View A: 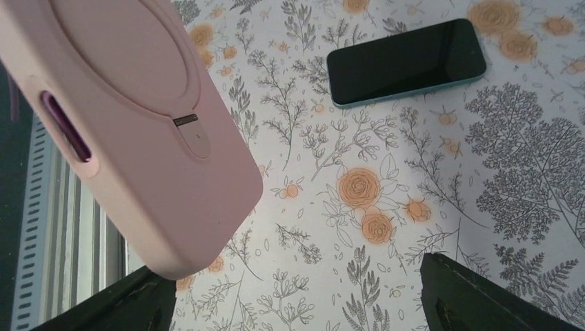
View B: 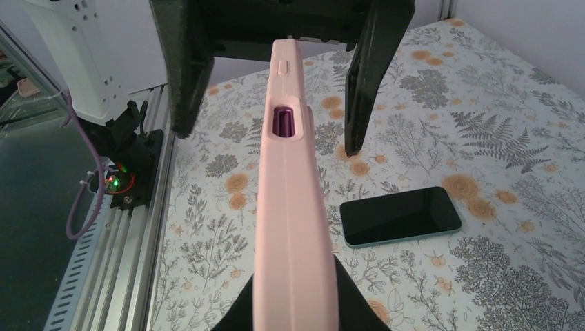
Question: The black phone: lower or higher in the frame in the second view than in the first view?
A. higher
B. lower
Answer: B.

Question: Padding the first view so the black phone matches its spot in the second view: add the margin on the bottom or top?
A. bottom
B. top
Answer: B.

